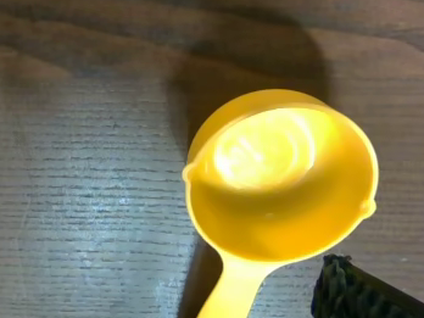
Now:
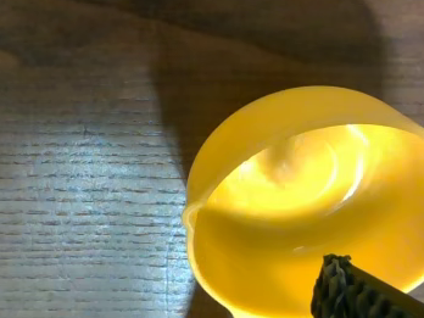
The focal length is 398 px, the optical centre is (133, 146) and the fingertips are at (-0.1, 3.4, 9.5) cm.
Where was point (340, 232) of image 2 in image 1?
[301, 200]
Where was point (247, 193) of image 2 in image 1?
[233, 170]
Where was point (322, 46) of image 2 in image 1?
[282, 65]
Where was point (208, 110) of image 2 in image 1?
[203, 109]
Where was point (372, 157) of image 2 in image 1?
[319, 144]
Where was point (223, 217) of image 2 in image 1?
[214, 188]
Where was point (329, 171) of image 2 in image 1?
[291, 155]
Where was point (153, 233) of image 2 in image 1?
[162, 205]
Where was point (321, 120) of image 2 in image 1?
[272, 108]
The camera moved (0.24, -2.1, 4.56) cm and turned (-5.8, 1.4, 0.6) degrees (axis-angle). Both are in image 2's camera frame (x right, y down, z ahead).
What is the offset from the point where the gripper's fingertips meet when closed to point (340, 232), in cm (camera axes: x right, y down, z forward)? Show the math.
Same point in image 1: (301, 200)
Lens distortion: small
Without the rotation = (301, 200) rotated by (5.8, -1.4, -0.6) degrees = (289, 157)
Shift in y = 157 - 232 = -75 px
Pixels from centre = 157 - 146 = 11 px
Depth = (focal length * move down - pixels from centre * move ahead) / shift = (398 * (-2.1) - 11 * 4.56) / (-75) = (-835.8 - 50.16) / (-75) = -885.96 / (-75) = 11.8 cm
Right of the camera = (x - centre x) * depth / focal length = (340 - 133) * 11.8 / 398 = 6.1 cm
Down from the camera = (y - centre y) * depth / focal length = (232 - 146) * 11.8 / 398 = 2.5 cm
Offset = (right, down, depth) - fingertips = (6.1, 2.5, 11.8) - (-0.1, 3.4, 9.5) = (6.2, -0.9, 2.3) cm
If I closed now, would that point be between the fingertips? no
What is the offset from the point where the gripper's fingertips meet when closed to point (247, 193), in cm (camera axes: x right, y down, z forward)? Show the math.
Same point in image 1: (233, 170)
Lens distortion: small
Without the rotation = (233, 170) rotated by (5.8, -1.4, -0.6) degrees = (223, 129)
Shift in y = 129 - 193 = -64 px
Pixels from centre = 129 - 146 = -17 px
Depth = (focal length * move down - pixels from centre * move ahead) / shift = (398 * (-2.1) - (-17) * 4.56) / (-64) = (-835.8 - (-77.52)) / (-64) = -758.28 / (-64) = 11.8 cm
Right of the camera = (x - centre x) * depth / focal length = (247 - 133) * 11.8 / 398 = 3.4 cm
Down from the camera = (y - centre y) * depth / focal length = (193 - 146) * 11.8 / 398 = 1.4 cm
Offset = (right, down, depth) - fingertips = (3.4, 1.4, 11.8) - (-0.1, 3.4, 9.5) = (3.5, -2.0, 2.3) cm
If I closed now, would that point be between the fingertips? no
